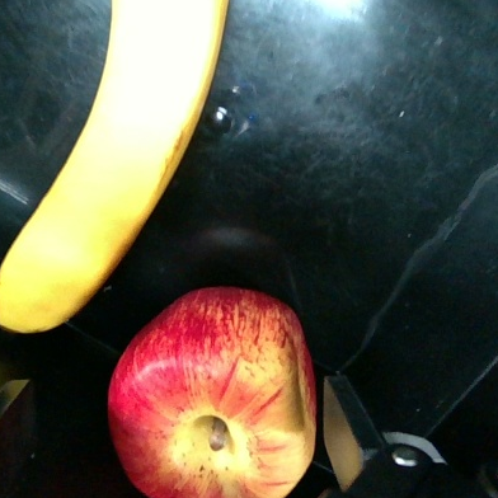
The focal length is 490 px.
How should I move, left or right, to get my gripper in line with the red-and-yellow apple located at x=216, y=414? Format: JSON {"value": "right"}
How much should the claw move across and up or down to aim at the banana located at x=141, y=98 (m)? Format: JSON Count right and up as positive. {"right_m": -0.011, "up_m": 0.094}
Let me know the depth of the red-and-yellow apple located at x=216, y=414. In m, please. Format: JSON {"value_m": 0.146}
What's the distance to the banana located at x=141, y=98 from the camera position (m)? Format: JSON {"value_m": 0.143}
